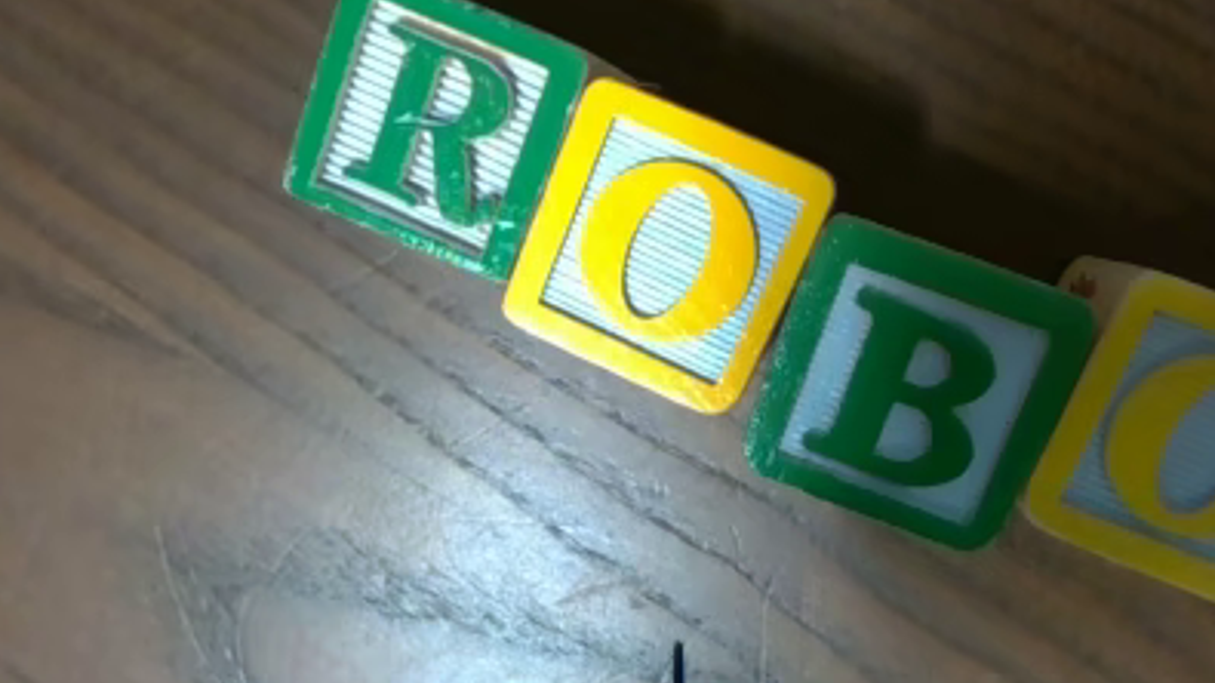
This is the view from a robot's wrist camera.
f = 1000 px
1. Quick check: is the yellow cube at 681,213 more than 7 cm wide?
no
2. left or right: which way does the yellow cube at 681,213 go to reach the green cube at 933,346?
right
3. Is the green cube at 933,346 narrower than a width of 7 cm?
yes
